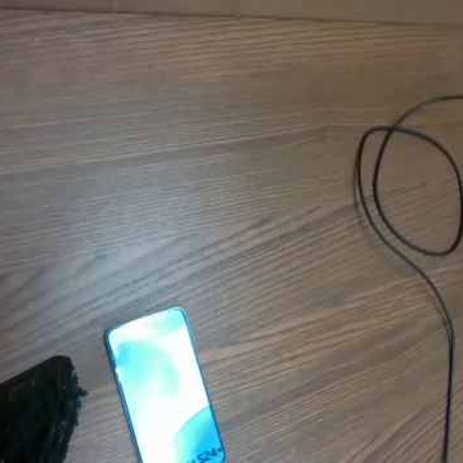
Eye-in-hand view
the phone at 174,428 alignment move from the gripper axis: 4.0 inches left; 10.5 inches down
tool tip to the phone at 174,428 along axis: 7.8 inches
